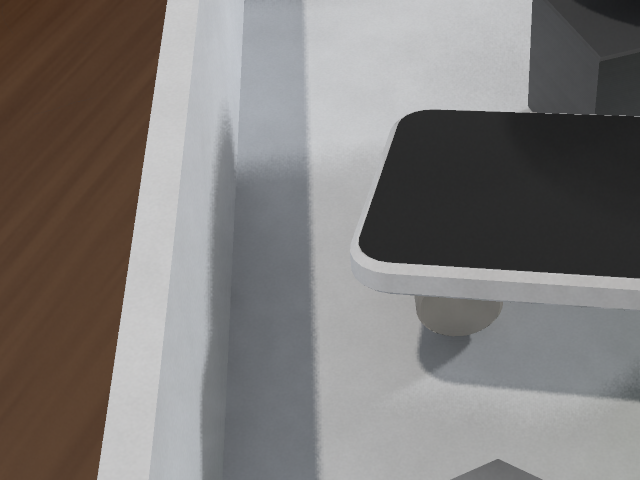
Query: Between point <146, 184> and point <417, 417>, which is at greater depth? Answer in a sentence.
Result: Point <417, 417> is farther.
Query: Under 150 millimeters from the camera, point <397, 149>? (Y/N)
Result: N
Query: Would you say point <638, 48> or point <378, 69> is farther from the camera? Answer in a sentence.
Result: That's point <378, 69>.
